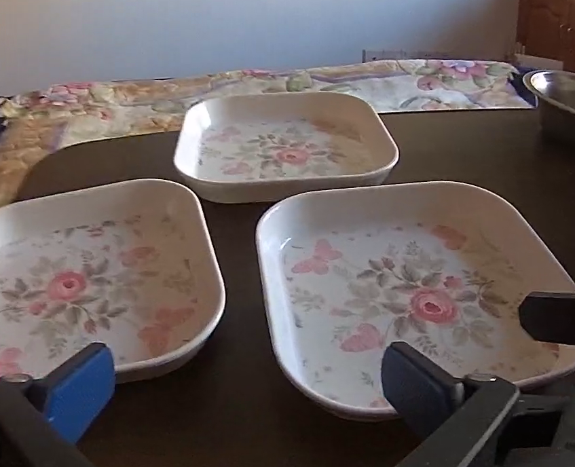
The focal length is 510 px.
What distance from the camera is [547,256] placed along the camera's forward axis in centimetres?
23.5

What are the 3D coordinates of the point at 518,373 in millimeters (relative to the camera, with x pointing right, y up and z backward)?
(101, -60, -197)

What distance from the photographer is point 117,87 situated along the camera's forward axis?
4.207ft

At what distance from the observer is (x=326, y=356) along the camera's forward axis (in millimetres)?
212

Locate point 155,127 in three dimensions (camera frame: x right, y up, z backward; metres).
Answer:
(-0.293, 0.237, -1.081)

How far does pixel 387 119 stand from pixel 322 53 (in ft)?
5.806

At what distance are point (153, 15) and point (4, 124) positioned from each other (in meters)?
1.036

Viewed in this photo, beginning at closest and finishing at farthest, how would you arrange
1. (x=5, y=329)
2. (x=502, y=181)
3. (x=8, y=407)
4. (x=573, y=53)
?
(x=8, y=407), (x=5, y=329), (x=502, y=181), (x=573, y=53)

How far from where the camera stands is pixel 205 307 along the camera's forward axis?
230 millimetres

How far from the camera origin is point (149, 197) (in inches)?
11.69

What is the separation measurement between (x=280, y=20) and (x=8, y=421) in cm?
208.2

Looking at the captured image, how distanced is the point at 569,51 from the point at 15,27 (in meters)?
2.284

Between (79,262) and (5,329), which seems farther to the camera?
(79,262)

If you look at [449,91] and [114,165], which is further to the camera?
[449,91]

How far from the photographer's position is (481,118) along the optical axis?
422 millimetres

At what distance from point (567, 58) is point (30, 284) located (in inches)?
83.00

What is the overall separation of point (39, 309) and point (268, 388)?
12.7 cm

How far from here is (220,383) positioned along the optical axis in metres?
0.204

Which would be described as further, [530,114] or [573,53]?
[573,53]

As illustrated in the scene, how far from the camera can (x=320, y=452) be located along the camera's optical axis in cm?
17.7

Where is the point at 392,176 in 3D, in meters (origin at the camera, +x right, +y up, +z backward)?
(0.072, 0.038, -0.337)

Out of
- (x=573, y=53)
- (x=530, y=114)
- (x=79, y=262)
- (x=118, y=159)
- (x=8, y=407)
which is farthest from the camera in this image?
(x=573, y=53)

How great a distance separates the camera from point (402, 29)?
2028 mm
